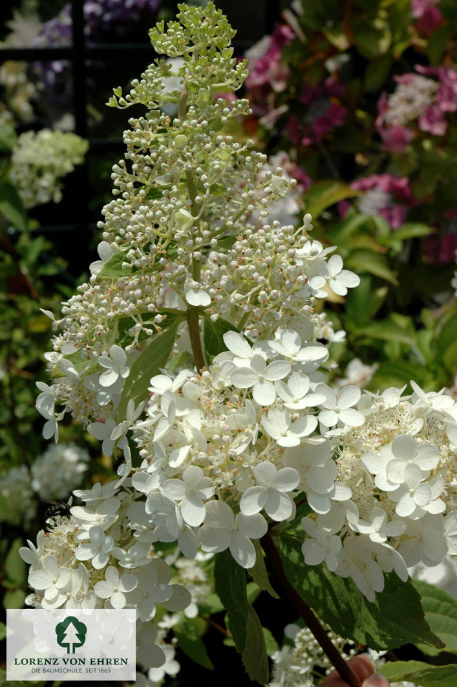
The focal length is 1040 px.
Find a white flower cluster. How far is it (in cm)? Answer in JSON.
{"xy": [242, 388], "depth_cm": 43.6}
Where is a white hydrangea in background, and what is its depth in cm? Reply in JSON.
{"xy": [44, 163], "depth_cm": 112.2}
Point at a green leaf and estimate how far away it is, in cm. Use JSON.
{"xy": [355, 604], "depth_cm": 46.8}
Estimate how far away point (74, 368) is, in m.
0.459
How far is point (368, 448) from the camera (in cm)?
45.1
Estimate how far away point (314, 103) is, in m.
1.346
